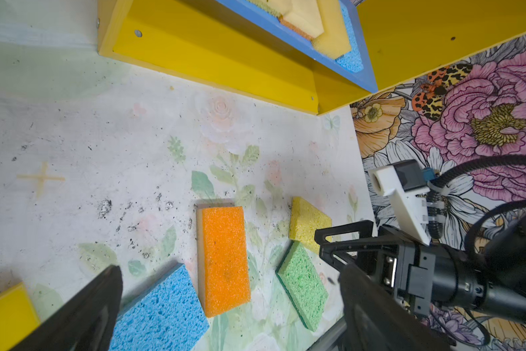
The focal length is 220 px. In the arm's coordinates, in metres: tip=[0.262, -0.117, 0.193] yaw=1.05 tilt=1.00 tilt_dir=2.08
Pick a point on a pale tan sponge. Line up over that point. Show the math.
Pale tan sponge: pixel (331, 44)
Where the gripper would land: (117, 256)
Gap right in the image ~ 0.195 m
Gap up in the image ~ 0.247 m
Image right, in the arm's axes = (cos(yaw), sin(yaw)) = (cos(1.05), sin(1.05)) = (0.498, 0.867)
Image up, in the arm's axes = (-sin(yaw), cos(yaw)) = (-0.867, 0.498)
Move = gap right * image right + gap up * image up = 0.195 * (0.498, 0.867) + 0.247 * (-0.867, 0.498) = (-0.117, 0.292) m
Target = tip + move = (0.262, -0.117) + (-0.117, 0.292) = (0.145, 0.175) m
Distance to move = sqrt((-0.117)**2 + 0.292**2) = 0.315 m
Already lined up (within 0.02 m)? 0.315 >= 0.02, so no
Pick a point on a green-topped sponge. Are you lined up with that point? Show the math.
Green-topped sponge: pixel (298, 276)
Where the gripper would land: (117, 256)
Gap right in the image ~ 0.280 m
Gap up in the image ~ -0.042 m
Image right, in the arm's axes = (cos(yaw), sin(yaw)) = (cos(1.05), sin(1.05)) = (0.498, 0.867)
Image up, in the arm's axes = (-sin(yaw), cos(yaw)) = (-0.867, 0.498)
Move = gap right * image right + gap up * image up = 0.280 * (0.498, 0.867) + (-0.042) * (-0.867, 0.498) = (0.176, 0.222) m
Target = tip + move = (0.262, -0.117) + (0.176, 0.222) = (0.438, 0.105) m
Distance to move = sqrt(0.176**2 + 0.222**2) = 0.283 m
Lined up (within 0.02 m)? 0.283 >= 0.02, so no
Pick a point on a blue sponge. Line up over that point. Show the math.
Blue sponge: pixel (161, 323)
Where the gripper would land: (117, 256)
Gap right in the image ~ 0.047 m
Gap up in the image ~ -0.060 m
Image right, in the arm's axes = (cos(yaw), sin(yaw)) = (cos(1.05), sin(1.05)) = (0.498, 0.867)
Image up, in the arm's axes = (-sin(yaw), cos(yaw)) = (-0.867, 0.498)
Move = gap right * image right + gap up * image up = 0.047 * (0.498, 0.867) + (-0.060) * (-0.867, 0.498) = (0.075, 0.011) m
Target = tip + move = (0.262, -0.117) + (0.075, 0.011) = (0.337, -0.106) m
Distance to move = sqrt(0.075**2 + 0.011**2) = 0.076 m
Already lined up (within 0.02 m)? 0.076 >= 0.02, so no
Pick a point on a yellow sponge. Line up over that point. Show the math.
Yellow sponge: pixel (310, 219)
Where the gripper would land: (117, 256)
Gap right in the image ~ 0.337 m
Gap up in the image ~ 0.045 m
Image right, in the arm's axes = (cos(yaw), sin(yaw)) = (cos(1.05), sin(1.05)) = (0.498, 0.867)
Image up, in the arm's axes = (-sin(yaw), cos(yaw)) = (-0.867, 0.498)
Move = gap right * image right + gap up * image up = 0.337 * (0.498, 0.867) + 0.045 * (-0.867, 0.498) = (0.129, 0.315) m
Target = tip + move = (0.262, -0.117) + (0.129, 0.315) = (0.391, 0.198) m
Distance to move = sqrt(0.129**2 + 0.315**2) = 0.340 m
Already lined up (within 0.02 m)? 0.340 >= 0.02, so no
